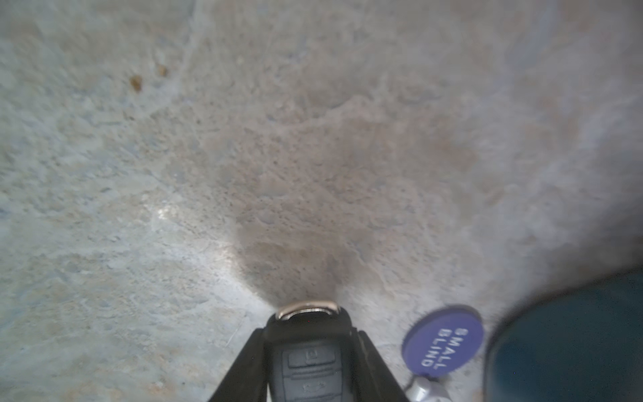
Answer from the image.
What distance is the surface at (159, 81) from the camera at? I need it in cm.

Close to 6.8 cm.

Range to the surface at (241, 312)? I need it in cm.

About 10.4 cm from the camera.

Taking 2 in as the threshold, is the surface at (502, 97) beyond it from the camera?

Yes

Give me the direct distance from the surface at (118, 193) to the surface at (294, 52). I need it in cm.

7.5 cm or so.

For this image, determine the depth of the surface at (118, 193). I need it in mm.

It's roughly 79 mm from the lens.

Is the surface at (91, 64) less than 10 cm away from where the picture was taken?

Yes

